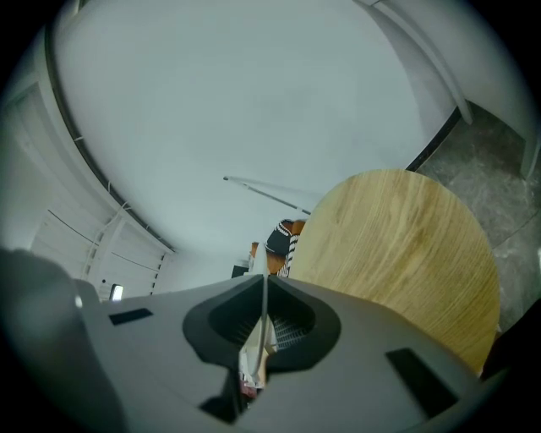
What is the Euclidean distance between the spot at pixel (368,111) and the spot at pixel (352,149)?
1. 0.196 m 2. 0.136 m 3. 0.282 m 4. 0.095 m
1
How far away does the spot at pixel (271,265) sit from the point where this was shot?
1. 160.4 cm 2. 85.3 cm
1
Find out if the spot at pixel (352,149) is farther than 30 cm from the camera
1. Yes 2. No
1
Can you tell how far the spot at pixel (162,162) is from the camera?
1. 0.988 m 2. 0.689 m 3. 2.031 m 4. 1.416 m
2
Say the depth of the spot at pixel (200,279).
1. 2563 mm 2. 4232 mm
1
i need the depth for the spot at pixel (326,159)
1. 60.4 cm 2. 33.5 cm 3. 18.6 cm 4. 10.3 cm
1
